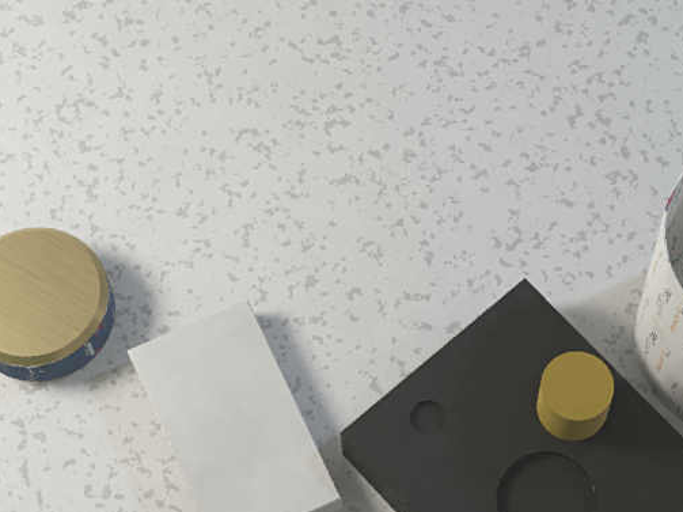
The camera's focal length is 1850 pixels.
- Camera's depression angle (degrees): 66
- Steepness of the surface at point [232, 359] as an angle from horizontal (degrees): 0
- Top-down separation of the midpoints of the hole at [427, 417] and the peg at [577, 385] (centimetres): 8.0
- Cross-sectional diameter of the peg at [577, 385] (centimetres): 3.9
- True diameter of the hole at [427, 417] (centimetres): 2.0
